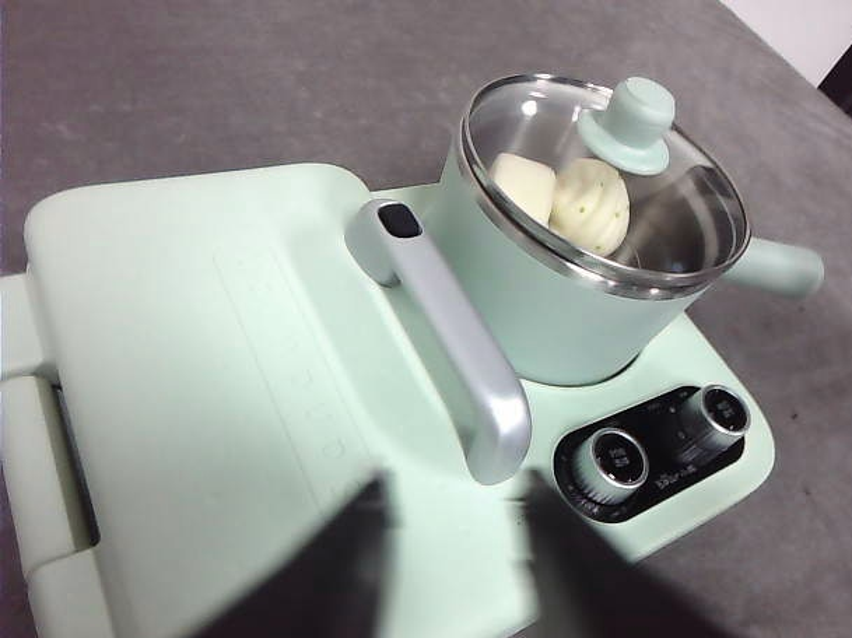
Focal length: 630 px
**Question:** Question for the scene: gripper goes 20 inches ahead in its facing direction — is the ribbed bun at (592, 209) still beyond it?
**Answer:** no

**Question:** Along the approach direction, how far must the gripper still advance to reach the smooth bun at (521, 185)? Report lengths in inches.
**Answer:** Close to 8.7 inches.

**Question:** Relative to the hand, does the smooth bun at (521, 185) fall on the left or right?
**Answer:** The answer is right.

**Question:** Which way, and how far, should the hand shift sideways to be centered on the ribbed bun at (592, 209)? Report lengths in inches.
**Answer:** Something like 2.8 inches right.

